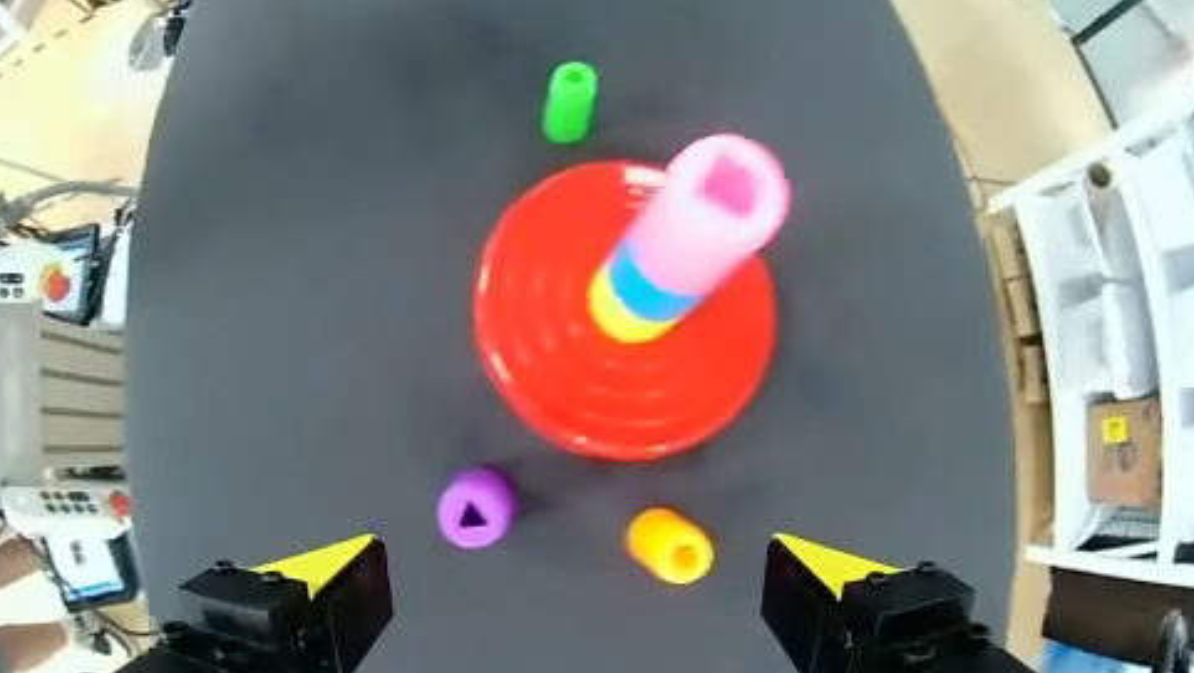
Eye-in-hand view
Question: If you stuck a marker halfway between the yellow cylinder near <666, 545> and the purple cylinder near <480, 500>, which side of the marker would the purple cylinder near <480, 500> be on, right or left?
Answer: left

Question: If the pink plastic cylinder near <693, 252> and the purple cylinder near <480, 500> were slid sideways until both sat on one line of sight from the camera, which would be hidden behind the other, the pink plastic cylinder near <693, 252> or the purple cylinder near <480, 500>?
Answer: the purple cylinder

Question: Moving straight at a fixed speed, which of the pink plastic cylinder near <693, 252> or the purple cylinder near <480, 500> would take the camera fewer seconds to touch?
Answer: the pink plastic cylinder

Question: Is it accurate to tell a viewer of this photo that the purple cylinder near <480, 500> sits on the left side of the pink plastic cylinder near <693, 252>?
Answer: yes

